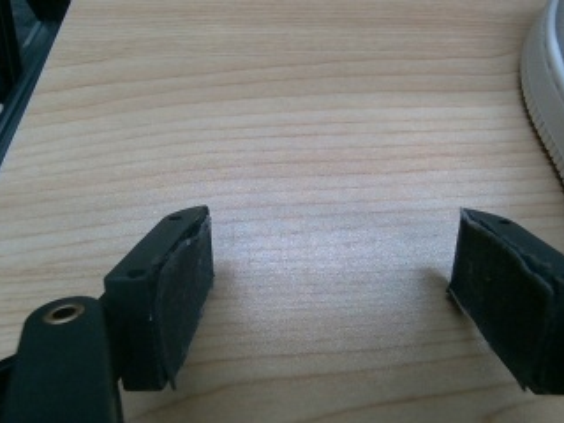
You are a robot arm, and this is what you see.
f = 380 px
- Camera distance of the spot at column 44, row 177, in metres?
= 0.129
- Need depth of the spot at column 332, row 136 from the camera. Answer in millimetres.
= 133
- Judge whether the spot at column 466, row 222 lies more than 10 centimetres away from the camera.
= nope
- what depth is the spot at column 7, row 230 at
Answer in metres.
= 0.119
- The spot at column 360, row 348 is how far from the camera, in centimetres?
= 9.8
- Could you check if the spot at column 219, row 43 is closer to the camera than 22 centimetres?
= yep
